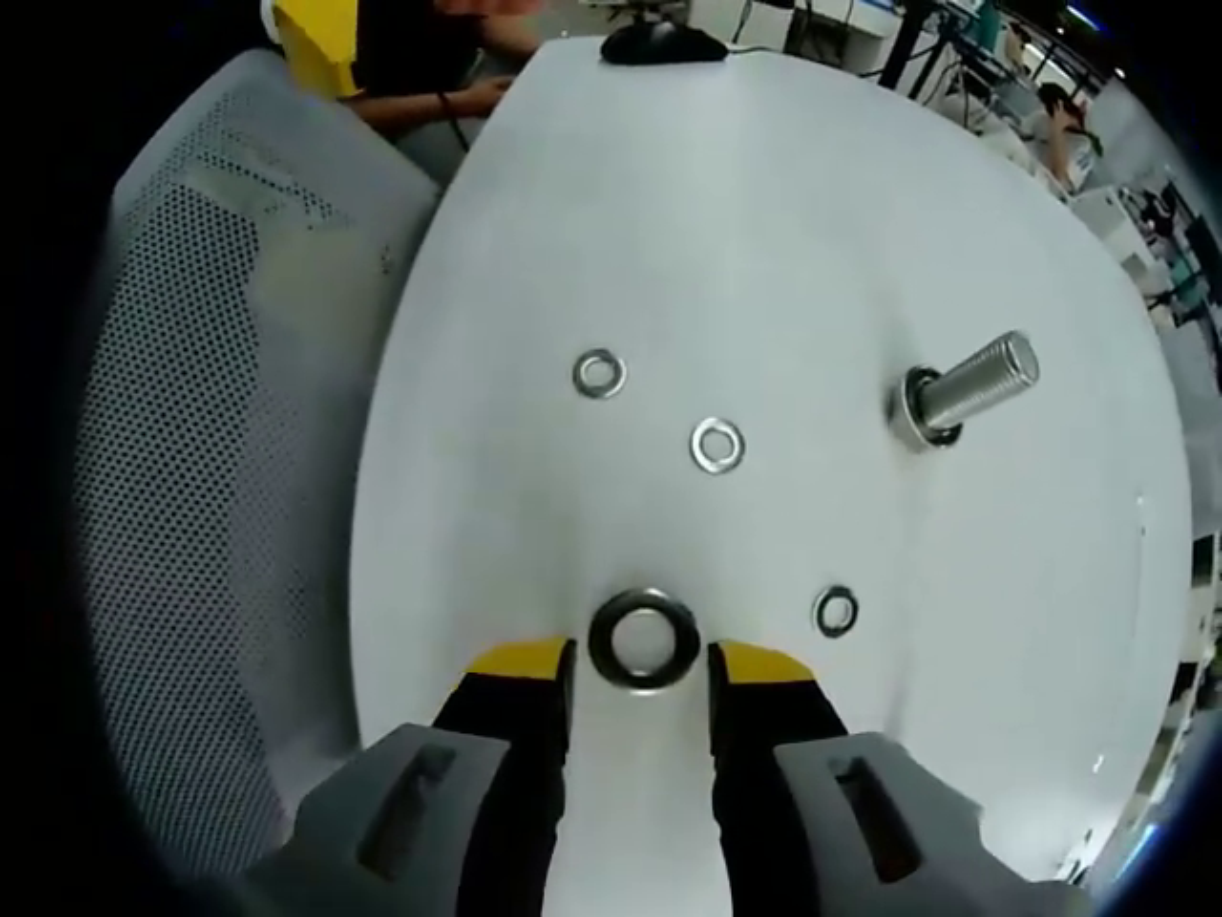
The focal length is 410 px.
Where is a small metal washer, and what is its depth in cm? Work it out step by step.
Location: (596, 358)
Endpoints: (573, 373), (625, 373)
Size in pixels = 625 - 573 = 52 px
Actual size ≈ 1.9 cm
Distance from the camera = focal length * actual size / size in pixels = 410 * 1.9 / 52 = 15.0 cm
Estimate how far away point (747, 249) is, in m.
0.156
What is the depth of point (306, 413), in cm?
13.0
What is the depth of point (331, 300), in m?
0.134
